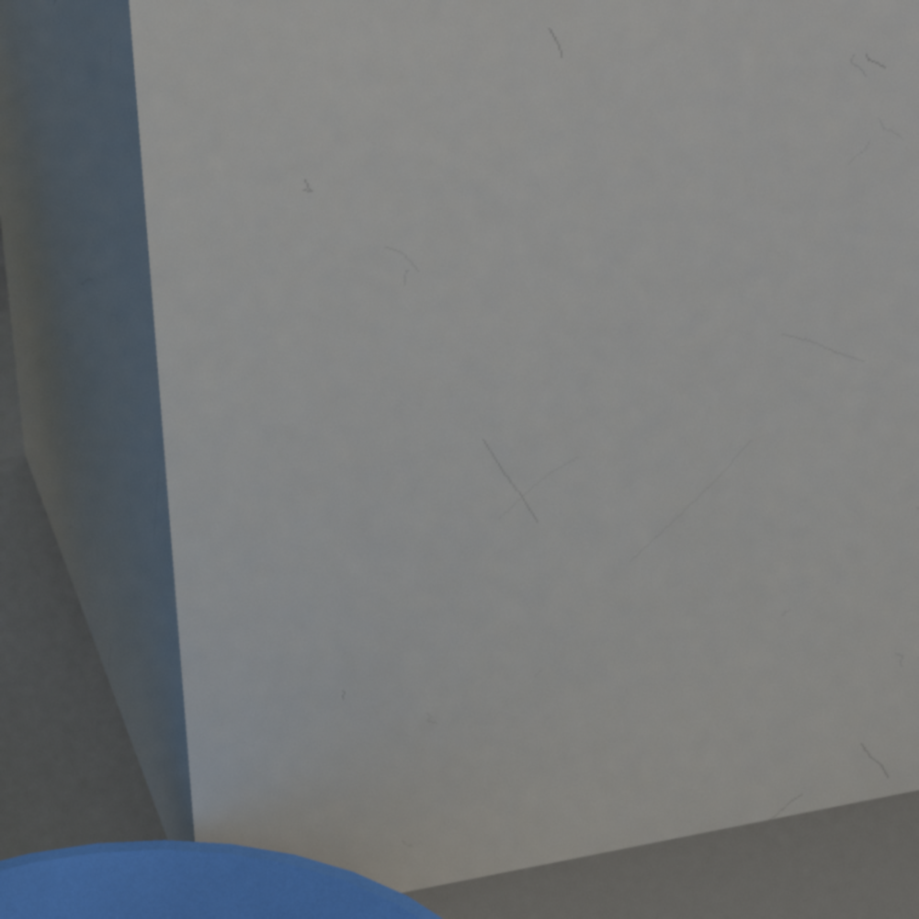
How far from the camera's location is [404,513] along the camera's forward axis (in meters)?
0.56

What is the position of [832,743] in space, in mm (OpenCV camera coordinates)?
(74, 56, 609)

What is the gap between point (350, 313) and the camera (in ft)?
1.75

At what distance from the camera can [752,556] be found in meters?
0.58

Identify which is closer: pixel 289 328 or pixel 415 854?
pixel 289 328

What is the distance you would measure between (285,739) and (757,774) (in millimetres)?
99

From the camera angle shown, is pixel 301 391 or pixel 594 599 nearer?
pixel 301 391

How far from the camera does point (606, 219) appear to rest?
1.771 feet

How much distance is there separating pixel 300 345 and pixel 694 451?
81 mm

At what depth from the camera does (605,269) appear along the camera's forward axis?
544 mm

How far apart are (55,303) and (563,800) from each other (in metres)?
0.15

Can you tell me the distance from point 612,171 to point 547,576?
0.08 m

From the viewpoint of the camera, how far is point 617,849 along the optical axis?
0.61 meters

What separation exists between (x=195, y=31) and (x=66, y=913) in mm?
167

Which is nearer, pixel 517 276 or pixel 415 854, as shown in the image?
pixel 517 276

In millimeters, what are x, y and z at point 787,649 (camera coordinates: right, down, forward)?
(63, 37, 595)

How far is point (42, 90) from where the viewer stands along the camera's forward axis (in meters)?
0.61

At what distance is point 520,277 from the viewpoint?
54.0 cm

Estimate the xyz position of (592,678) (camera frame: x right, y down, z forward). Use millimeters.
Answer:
(25, 42, 585)

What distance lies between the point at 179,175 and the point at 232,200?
10 mm

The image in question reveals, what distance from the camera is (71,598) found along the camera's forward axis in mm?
694
